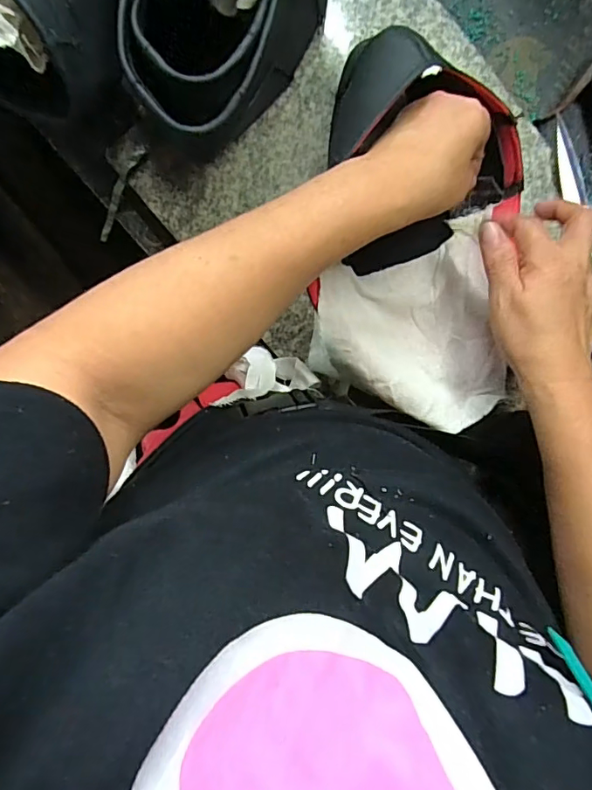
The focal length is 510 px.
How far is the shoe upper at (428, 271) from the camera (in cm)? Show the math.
Edge pixels: (431, 48), (400, 412)
Real size ≈ 27.2 cm
Size in the image = √((431 - 400)² + (412 - 48)²) = 365 px
Depth = focal length × real size / size in the image = 510 × 27.2 / 365 = 38.0 cm
